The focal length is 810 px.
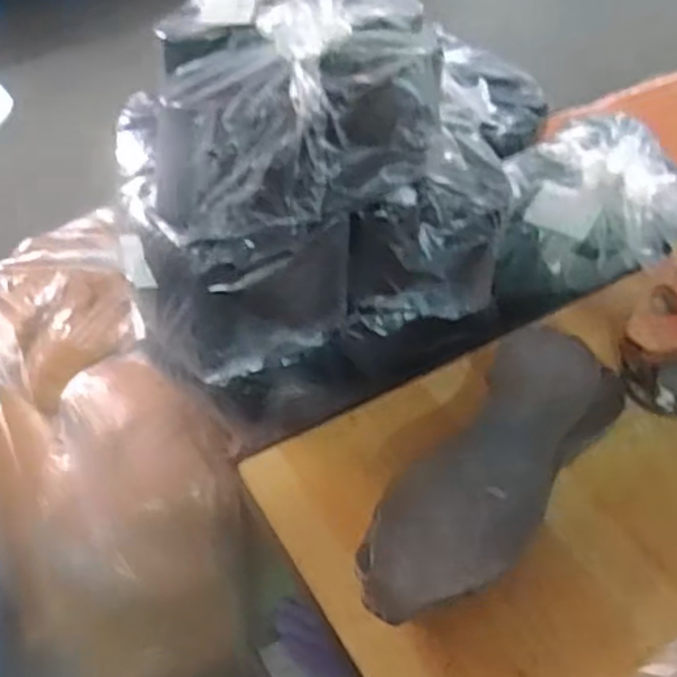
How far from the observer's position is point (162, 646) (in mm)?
1165

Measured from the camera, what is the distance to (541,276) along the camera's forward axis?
940 mm

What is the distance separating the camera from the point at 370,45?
2.273ft

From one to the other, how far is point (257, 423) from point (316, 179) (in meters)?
0.298

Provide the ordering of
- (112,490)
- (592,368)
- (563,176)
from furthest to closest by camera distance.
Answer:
(563,176) > (112,490) > (592,368)

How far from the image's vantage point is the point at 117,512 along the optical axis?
85.4 cm

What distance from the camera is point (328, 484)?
73.8cm

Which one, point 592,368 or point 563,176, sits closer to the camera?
point 592,368

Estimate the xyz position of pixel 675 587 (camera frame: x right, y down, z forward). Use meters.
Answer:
(0.270, 0.203, 0.704)

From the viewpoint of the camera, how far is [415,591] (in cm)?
63.8

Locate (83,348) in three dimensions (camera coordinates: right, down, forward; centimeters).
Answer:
(-30.6, 1.1, 94.0)

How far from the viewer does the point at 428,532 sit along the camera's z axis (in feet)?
2.173

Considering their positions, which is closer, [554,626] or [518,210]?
[554,626]

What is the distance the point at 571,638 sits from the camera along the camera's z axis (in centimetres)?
66.7

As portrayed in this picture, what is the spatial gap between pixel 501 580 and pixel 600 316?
30.6cm

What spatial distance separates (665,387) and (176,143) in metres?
0.444

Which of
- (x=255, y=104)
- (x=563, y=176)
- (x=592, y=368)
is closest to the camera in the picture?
(x=255, y=104)

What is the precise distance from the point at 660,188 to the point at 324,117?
0.397m

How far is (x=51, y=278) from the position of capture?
0.975 meters

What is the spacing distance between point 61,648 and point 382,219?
0.777 metres

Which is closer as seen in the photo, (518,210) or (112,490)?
(112,490)

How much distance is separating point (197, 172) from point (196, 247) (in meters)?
0.069

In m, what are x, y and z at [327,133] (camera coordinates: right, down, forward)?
(-0.011, -0.166, 0.663)
